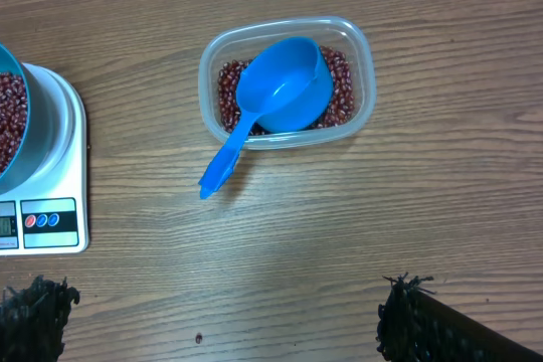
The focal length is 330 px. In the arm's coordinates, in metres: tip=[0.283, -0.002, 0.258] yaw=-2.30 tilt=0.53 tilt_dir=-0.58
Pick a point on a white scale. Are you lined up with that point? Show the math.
White scale: at (27, 221)
Where the gripper would land: (250, 234)
Offset right in the image: about -0.254 m
Offset up in the image: about 0.011 m
Image right, in the arm's axes = (cos(yaw), sin(yaw)) = (cos(-2.30), sin(-2.30)) = (-0.666, -0.746)
Image up, in the arm's axes = (-sin(yaw), cos(yaw)) = (0.746, -0.666)
Move = offset right * image right + offset up * image up = -0.254 * (-0.666, -0.746) + 0.011 * (0.746, -0.666) = (0.177, 0.182) m
Target = tip + move = (0.283, -0.002) + (0.177, 0.182) = (0.460, 0.180) m
Length of the move = sqrt(0.177^2 + 0.182^2) = 0.254 m
Lined up (within 0.02 m)? 0.254 >= 0.02, so no
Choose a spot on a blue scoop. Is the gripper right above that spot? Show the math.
Blue scoop: at (285, 88)
Where the gripper would land: (250, 234)
Offset right in the image: about 0.036 m
Offset up in the image: about 0.154 m
Image right, in the arm's axes = (cos(yaw), sin(yaw)) = (cos(-2.30), sin(-2.30)) = (-0.666, -0.746)
Image up, in the arm's axes = (-sin(yaw), cos(yaw)) = (0.746, -0.666)
Move = offset right * image right + offset up * image up = 0.036 * (-0.666, -0.746) + 0.154 * (0.746, -0.666) = (0.091, -0.129) m
Target = tip + move = (0.283, -0.002) + (0.091, -0.129) = (0.374, -0.131) m
Length of the move = sqrt(0.091^2 + (-0.129)^2) = 0.158 m
Lined up (within 0.02 m)? 0.158 >= 0.02, so no
